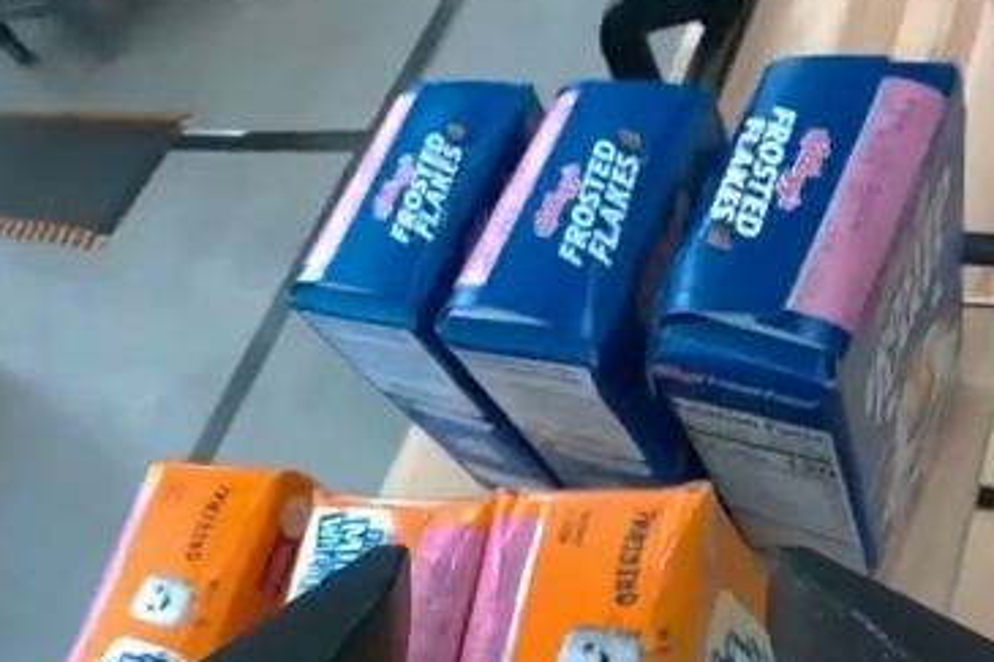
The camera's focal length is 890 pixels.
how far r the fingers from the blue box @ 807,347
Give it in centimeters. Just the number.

6.7

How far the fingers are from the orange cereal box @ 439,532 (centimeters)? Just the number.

6.0

